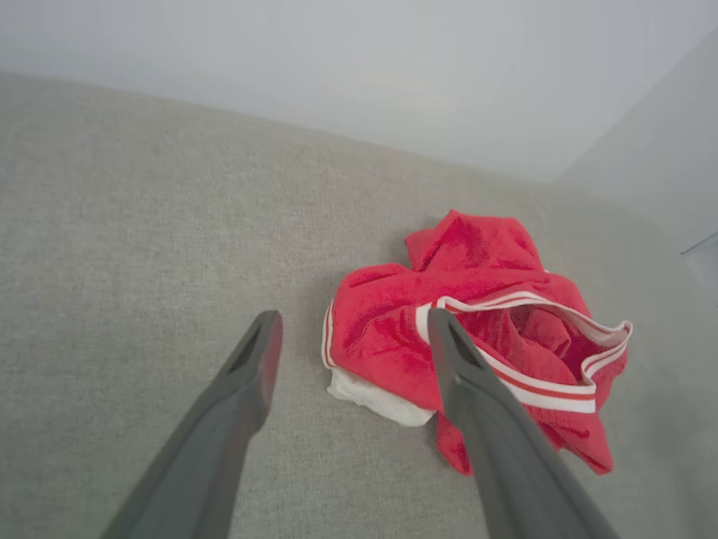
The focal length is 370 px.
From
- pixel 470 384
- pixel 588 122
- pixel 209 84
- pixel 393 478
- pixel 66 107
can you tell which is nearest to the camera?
pixel 470 384

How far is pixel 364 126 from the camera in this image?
1.888ft

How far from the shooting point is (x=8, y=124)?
0.272 metres

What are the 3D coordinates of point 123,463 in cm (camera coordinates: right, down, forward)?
(-12.0, 9.8, 18.6)

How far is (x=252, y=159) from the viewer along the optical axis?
0.329 meters

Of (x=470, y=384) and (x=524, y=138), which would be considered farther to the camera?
(x=524, y=138)

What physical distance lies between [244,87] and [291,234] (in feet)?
1.000

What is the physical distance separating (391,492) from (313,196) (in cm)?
23.2

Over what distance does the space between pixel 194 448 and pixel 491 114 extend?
662 mm

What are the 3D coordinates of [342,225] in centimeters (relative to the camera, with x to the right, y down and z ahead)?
(-1.4, -3.8, 31.4)

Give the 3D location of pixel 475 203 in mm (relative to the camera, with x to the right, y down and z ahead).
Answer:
(128, -73, 398)

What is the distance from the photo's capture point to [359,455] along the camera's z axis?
0.747 ft

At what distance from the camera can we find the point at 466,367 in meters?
0.081

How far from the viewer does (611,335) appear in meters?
0.242

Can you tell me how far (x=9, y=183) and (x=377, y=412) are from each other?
29.6cm

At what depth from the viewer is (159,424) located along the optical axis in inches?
7.83

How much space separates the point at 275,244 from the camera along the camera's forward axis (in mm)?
282

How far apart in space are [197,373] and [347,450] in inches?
3.98

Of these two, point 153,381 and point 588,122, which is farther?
point 588,122

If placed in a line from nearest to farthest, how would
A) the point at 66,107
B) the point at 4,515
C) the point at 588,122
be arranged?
the point at 4,515 < the point at 66,107 < the point at 588,122

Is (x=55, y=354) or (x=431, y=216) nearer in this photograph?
(x=55, y=354)

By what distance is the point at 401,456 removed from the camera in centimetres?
23.6

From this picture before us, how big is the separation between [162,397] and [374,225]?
8.08 inches
